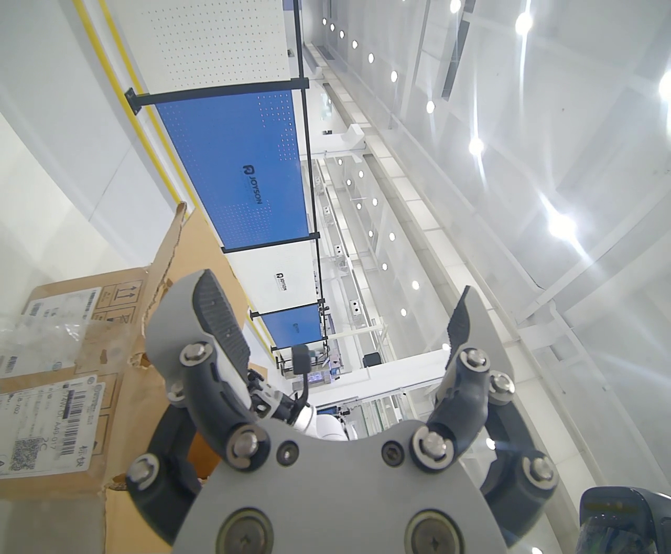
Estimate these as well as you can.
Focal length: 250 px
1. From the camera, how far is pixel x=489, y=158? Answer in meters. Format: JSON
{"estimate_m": 4.80}
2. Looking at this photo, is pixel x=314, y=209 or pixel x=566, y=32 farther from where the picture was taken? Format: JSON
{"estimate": "pixel x=566, y=32"}
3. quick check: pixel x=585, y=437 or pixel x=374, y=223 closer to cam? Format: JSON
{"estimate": "pixel x=585, y=437"}
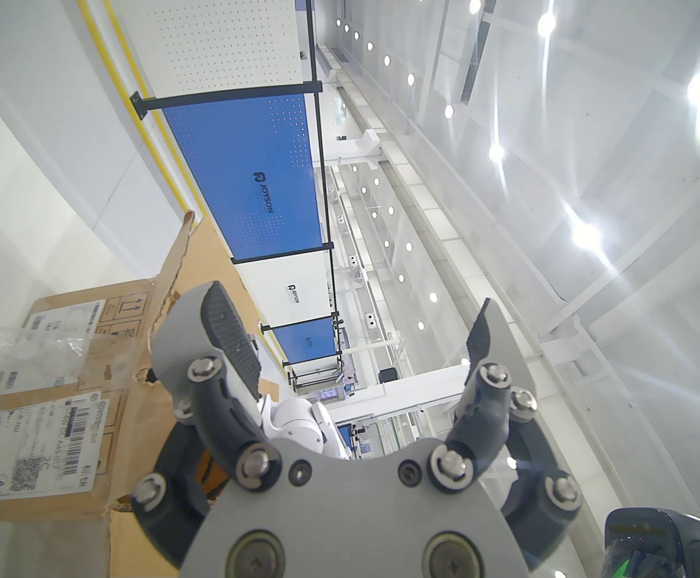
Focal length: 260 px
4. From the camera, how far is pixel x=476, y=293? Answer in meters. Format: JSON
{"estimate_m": 5.70}
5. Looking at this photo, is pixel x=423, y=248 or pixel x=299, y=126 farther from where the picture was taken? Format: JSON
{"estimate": "pixel x=423, y=248"}
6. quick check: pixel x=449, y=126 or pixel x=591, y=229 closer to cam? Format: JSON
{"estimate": "pixel x=591, y=229"}
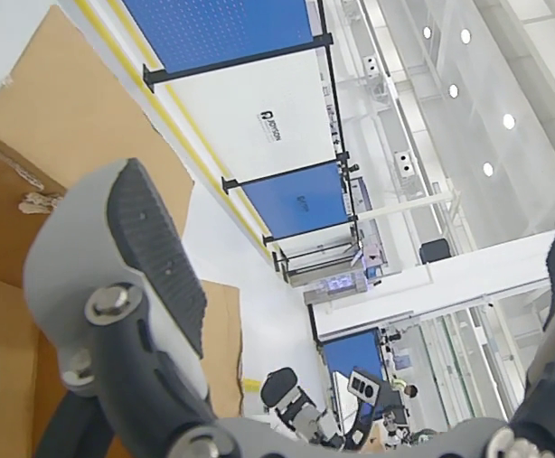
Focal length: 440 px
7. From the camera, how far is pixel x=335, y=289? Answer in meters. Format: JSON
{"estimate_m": 5.83}
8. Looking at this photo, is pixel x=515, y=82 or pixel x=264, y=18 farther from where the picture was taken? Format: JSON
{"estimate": "pixel x=515, y=82"}
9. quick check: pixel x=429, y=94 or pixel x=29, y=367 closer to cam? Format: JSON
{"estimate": "pixel x=29, y=367"}
